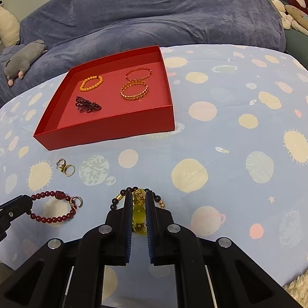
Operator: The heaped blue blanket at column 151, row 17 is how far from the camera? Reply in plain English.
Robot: Relative to the camera, the heaped blue blanket at column 151, row 17 sits at a depth of 81.0 cm.
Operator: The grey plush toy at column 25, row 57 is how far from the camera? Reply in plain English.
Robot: Relative to the camera, the grey plush toy at column 25, row 57 sits at a depth of 76.2 cm.
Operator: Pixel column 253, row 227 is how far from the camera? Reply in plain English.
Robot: Relative to the camera, pixel column 253, row 227 sits at a depth of 15.2 cm.
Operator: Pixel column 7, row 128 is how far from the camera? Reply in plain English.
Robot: Relative to the camera, pixel column 7, row 128 sits at a depth of 37.1 cm.
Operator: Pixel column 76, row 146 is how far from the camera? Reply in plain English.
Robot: Relative to the camera, pixel column 76, row 146 sits at a depth of 26.4 cm.
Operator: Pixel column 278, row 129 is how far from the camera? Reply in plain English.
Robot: Relative to the camera, pixel column 278, row 129 sits at a depth of 21.5 cm.
